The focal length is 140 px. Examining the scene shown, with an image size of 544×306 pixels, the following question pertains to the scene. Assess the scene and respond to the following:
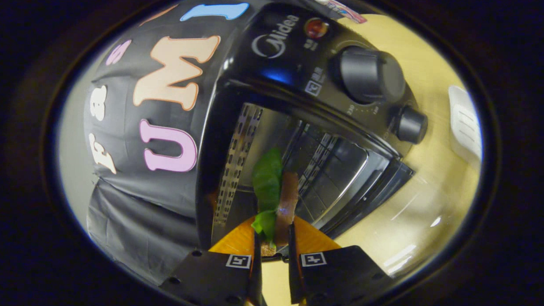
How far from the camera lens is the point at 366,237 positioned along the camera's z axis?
129 millimetres

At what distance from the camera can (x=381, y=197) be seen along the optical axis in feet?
0.404

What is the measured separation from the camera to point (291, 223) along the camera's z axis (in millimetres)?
109

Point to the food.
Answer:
[274, 193]

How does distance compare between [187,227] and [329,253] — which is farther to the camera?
[187,227]

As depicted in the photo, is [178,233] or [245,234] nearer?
[245,234]

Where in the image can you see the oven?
(297, 96)

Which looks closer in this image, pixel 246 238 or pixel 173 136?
pixel 246 238

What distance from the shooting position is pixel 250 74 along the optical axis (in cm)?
5.0

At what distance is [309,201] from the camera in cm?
21.2

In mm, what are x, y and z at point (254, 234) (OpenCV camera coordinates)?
(-14, 74, 96)

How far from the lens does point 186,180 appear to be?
0.659m

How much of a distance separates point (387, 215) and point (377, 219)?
1.6 centimetres

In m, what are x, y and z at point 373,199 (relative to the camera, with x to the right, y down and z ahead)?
(0.117, 0.060, 0.128)

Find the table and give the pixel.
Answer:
(429, 206)

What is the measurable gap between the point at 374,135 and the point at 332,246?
93mm

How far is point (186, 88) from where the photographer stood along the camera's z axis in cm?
41.9

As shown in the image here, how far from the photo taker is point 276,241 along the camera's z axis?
0.100m

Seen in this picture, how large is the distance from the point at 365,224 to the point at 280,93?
20.3 cm
